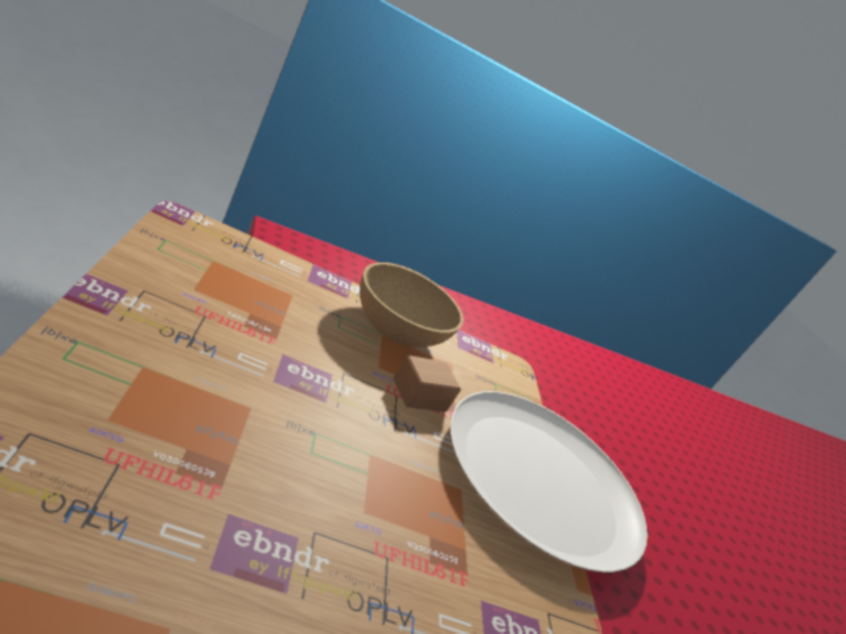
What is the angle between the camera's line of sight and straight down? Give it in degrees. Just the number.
64
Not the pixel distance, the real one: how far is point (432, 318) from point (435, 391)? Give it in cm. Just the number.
12.2
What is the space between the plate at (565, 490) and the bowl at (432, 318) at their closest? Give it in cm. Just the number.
5.4
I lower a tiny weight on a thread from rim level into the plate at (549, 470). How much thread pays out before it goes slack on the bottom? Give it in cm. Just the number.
1.2
